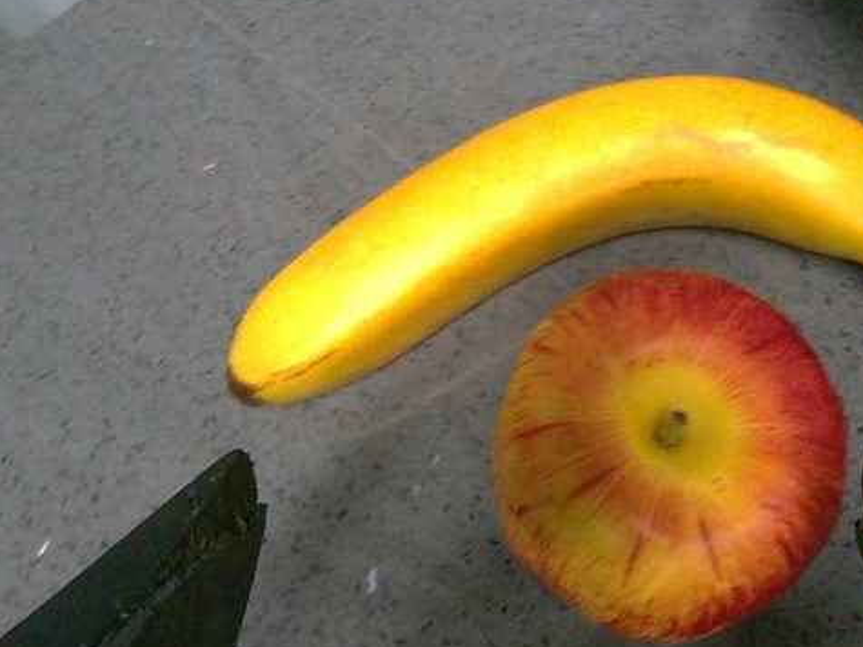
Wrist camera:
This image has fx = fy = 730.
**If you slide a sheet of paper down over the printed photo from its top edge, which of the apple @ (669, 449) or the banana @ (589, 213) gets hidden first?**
The banana.

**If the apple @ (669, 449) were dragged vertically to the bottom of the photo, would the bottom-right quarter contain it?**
Yes.

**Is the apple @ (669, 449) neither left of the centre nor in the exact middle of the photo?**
Yes.

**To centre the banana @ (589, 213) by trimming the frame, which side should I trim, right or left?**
Left.

